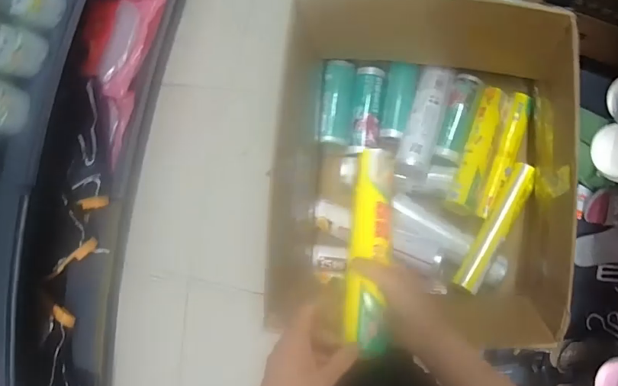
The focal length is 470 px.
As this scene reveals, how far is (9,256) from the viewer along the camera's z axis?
38.69 inches

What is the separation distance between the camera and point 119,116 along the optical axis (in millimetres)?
1315

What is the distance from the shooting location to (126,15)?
1.271m

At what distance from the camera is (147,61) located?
52.58 inches

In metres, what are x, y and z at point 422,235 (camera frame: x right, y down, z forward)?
(0.190, 0.070, 0.770)

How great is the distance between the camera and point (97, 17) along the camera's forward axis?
4.128ft

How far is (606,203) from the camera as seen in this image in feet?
3.323

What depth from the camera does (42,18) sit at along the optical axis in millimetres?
928

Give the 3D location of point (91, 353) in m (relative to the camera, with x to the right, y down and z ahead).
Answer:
(-0.695, 0.480, 1.306)

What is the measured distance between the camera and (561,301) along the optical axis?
55.9cm

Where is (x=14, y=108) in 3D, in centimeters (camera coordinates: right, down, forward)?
(-69.6, -22.3, 94.7)

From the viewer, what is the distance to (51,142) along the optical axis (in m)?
1.110
